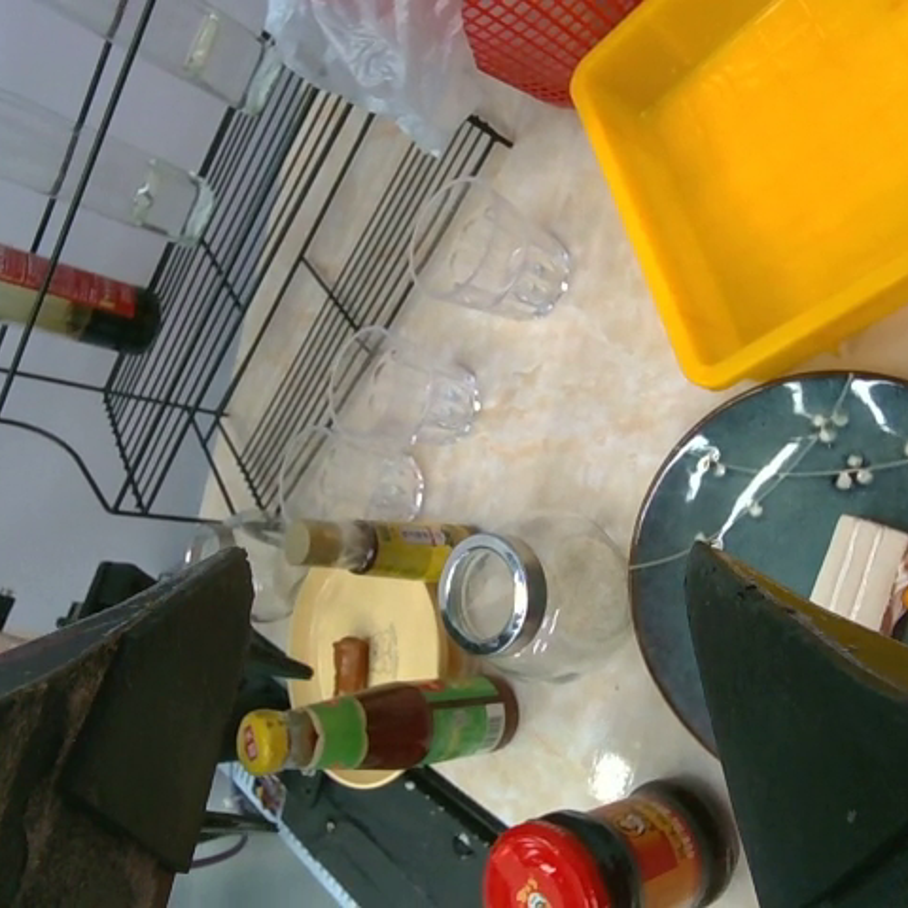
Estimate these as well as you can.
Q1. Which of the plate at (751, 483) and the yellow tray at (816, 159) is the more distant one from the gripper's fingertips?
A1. the yellow tray

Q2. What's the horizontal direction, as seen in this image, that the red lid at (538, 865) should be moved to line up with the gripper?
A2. left

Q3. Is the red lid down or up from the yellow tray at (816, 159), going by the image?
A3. down

